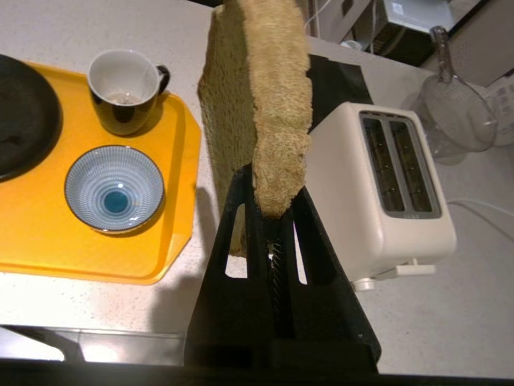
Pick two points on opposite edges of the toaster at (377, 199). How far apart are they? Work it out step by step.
Real span: about 22.6 cm
Endpoints: (347, 102), (402, 275)
Span in the image = sqrt((402 - 347)^2 + (275 - 102)^2) = 182 px
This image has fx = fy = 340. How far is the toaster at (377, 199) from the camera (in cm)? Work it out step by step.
Distance from the camera = focal length * real span / span in the image = 340 * 22.6 / 182 = 42.2 cm
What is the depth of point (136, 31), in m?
0.574
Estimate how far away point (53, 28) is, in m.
0.533
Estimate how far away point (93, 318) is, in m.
0.395
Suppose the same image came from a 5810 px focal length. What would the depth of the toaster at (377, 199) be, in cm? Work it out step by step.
Distance from the camera = focal length * real span / span in the image = 5810 * 22.6 / 182 = 721.5 cm
